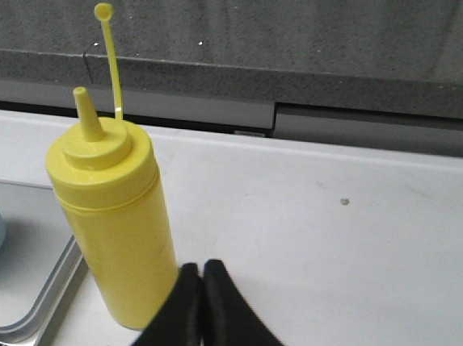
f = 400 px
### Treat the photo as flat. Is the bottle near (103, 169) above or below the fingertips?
Above

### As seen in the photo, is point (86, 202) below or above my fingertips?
Above

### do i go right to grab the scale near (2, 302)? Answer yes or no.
No

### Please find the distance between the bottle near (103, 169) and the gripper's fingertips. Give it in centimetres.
11.7 cm

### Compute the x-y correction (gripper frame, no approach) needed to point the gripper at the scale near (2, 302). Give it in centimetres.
Left: 15.4 cm / down: 11.9 cm

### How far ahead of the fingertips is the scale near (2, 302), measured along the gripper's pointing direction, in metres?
0.152 m

